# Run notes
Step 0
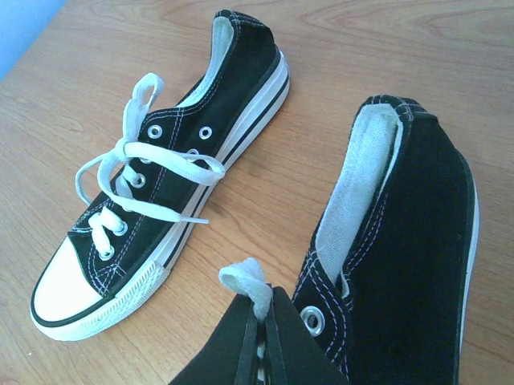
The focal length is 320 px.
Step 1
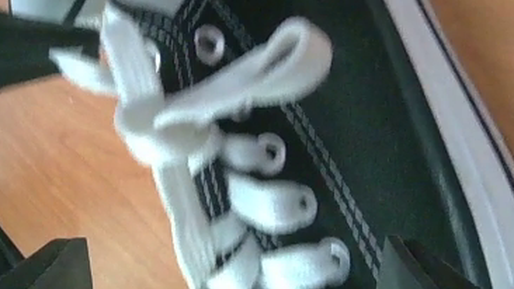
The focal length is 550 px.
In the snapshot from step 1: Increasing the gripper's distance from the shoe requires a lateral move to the left.
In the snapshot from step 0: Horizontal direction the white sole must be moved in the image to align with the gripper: right.
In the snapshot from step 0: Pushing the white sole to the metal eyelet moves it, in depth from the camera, closer
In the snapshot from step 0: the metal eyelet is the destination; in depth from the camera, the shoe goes closer
